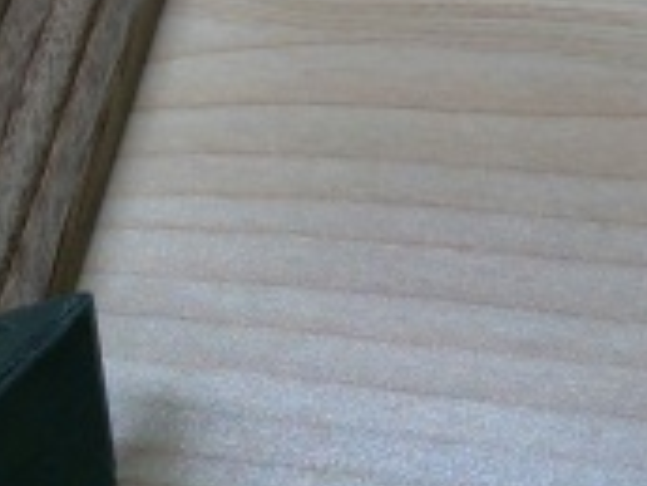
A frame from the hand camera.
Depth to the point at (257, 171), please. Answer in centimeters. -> 11.9 cm.
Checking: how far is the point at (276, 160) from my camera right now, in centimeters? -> 11.9 cm.
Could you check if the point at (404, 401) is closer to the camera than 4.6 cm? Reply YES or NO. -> NO.
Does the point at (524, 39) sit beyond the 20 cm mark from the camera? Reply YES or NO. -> NO.
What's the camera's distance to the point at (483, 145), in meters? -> 0.117 m.
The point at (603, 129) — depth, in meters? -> 0.116 m.
